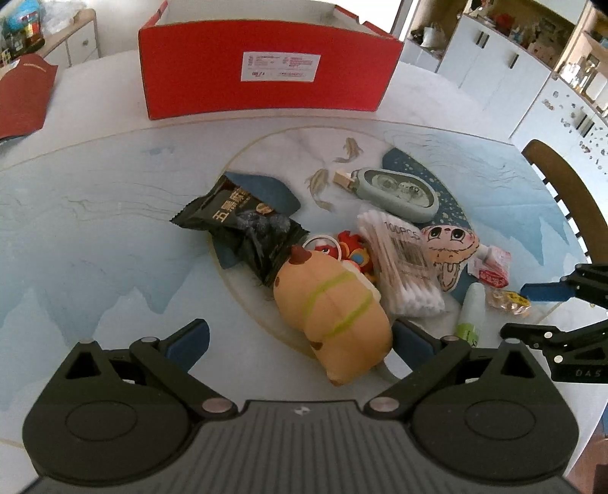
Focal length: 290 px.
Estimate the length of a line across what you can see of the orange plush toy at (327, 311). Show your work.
Physical size ≈ 4.3 cm
Edge pixels: (300, 332), (369, 280)
Size in the image = √((369 - 300)² + (332 - 280)²) = 86 px
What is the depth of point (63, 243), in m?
0.166
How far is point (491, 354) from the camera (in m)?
0.073
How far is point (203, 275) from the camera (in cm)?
17.8
